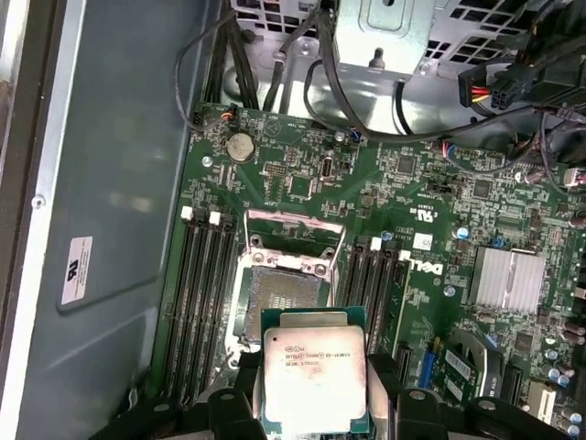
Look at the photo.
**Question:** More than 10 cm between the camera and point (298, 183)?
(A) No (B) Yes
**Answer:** B

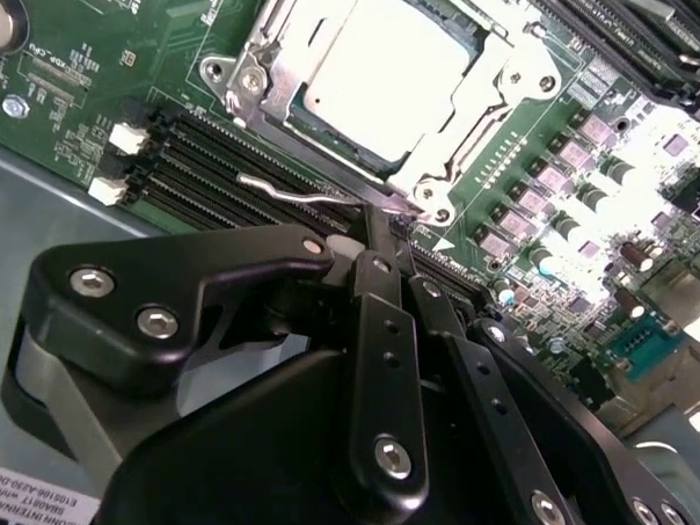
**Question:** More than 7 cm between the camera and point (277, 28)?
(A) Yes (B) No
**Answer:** A

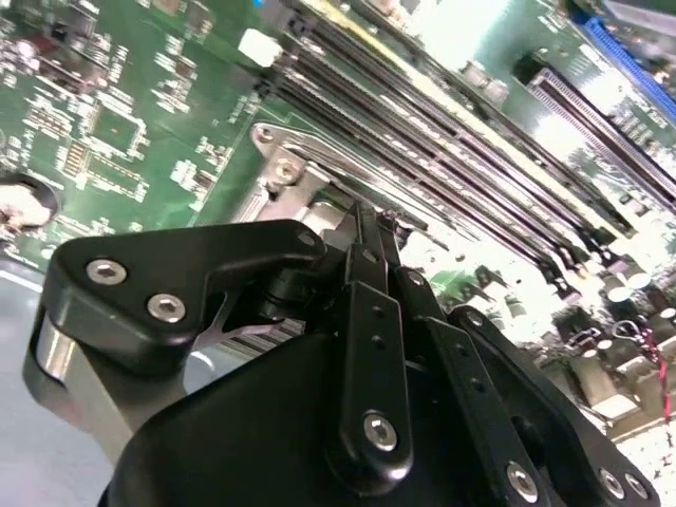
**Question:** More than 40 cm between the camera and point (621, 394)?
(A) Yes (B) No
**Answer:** B

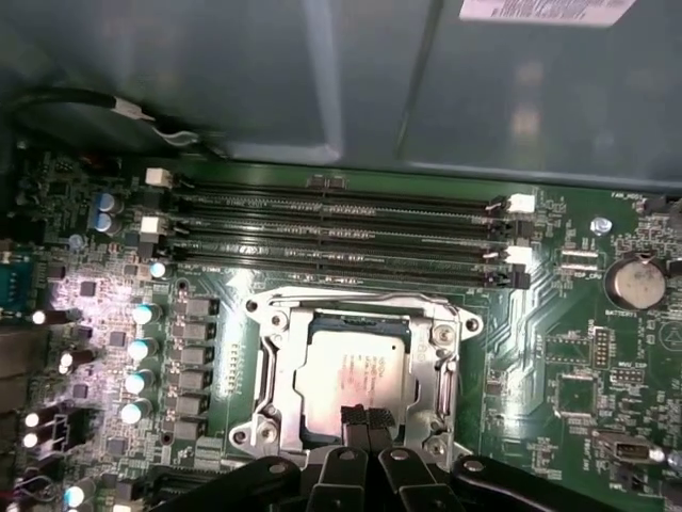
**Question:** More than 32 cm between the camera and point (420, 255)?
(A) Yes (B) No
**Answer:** B

